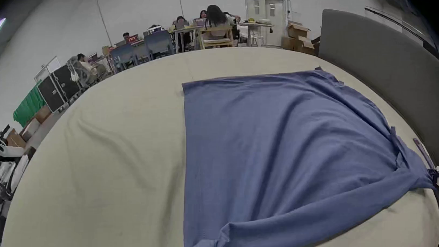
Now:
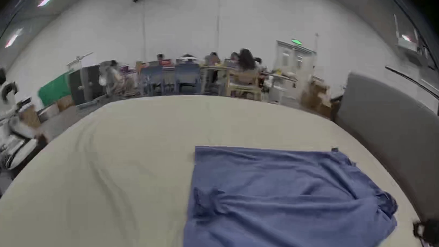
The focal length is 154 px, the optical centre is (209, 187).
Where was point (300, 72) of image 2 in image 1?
[275, 19]
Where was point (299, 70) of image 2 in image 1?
[273, 17]
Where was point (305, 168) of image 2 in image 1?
[292, 84]
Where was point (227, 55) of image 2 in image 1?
[195, 16]
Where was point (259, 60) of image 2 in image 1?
[229, 14]
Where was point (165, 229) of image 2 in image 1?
[168, 145]
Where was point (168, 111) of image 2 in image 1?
[148, 72]
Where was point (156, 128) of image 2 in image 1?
[140, 86]
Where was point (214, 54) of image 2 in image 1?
[181, 17]
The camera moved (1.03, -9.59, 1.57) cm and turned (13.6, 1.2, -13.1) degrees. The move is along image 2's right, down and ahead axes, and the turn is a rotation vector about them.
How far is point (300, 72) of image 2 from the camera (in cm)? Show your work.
In image 1: (275, 19)
Lens distortion: too large to triangulate
Depth ≈ 413.9 cm
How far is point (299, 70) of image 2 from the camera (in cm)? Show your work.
In image 1: (273, 17)
Lens distortion: too large to triangulate
Depth ≈ 407.7 cm
